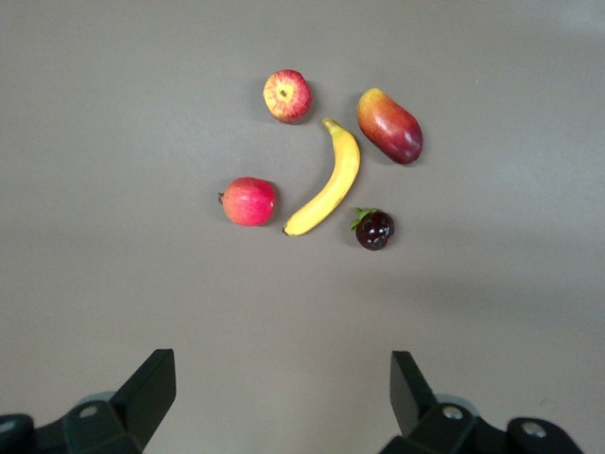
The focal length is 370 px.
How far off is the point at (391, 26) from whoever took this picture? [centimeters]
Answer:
55cm.
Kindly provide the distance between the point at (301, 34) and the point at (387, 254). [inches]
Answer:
15in.
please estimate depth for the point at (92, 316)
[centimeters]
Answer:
67cm.
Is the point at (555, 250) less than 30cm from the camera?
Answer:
No.
